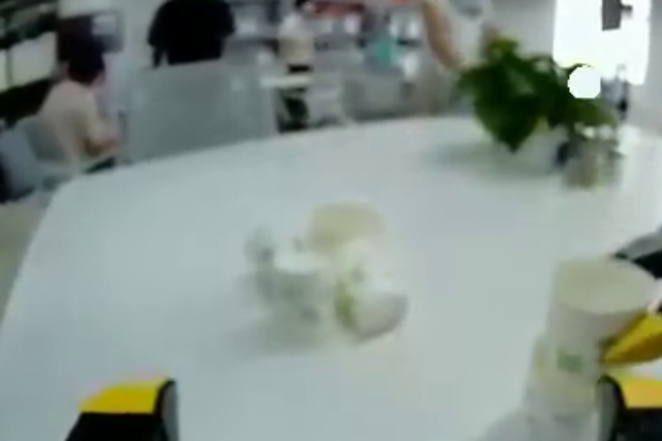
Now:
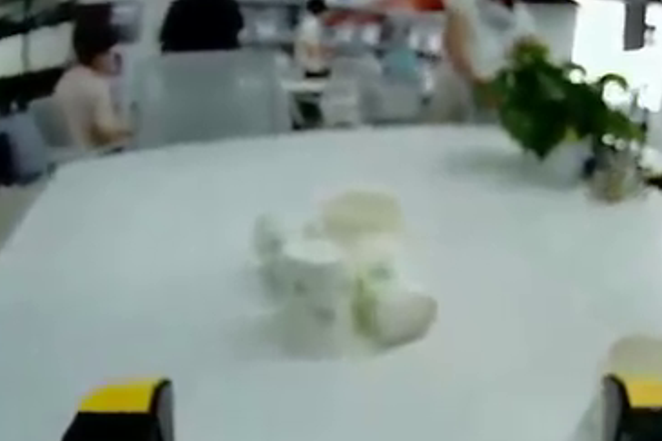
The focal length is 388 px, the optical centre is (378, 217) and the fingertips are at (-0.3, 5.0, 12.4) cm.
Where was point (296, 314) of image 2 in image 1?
[286, 317]
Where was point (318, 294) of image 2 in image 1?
[305, 299]
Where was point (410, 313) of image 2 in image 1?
[383, 310]
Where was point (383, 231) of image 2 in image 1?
[361, 237]
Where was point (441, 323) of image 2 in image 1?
[414, 316]
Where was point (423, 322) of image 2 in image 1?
[395, 316]
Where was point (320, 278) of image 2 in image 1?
[306, 285]
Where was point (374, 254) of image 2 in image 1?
[353, 258]
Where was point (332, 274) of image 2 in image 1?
[317, 281]
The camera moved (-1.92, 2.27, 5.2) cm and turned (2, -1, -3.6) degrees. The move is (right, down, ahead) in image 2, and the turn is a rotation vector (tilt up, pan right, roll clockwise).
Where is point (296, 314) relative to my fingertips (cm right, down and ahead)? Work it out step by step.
Match in image 1: (286, 317)
Lens distortion: too large to triangulate
Depth by eye ≈ 29.4 cm
Right of the camera ≈ -6.5 cm
Down from the camera ≈ 7.6 cm
From the fingertips = (right, down, depth) - fingertips = (-6.5, 7.6, 29.4) - (-0.3, 5.0, 12.4) = (-6.2, 2.6, 17.0) cm
If I closed now, would that point be between the fingertips? no
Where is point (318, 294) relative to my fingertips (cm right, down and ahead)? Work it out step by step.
Match in image 1: (305, 299)
Lens distortion: too large to triangulate
Depth by eye ≈ 28.5 cm
Right of the camera ≈ -4.5 cm
Down from the camera ≈ 5.8 cm
From the fingertips = (right, down, depth) - fingertips = (-4.5, 5.8, 28.5) - (-0.3, 5.0, 12.4) = (-4.2, 0.8, 16.1) cm
If I closed now, would that point be between the fingertips? no
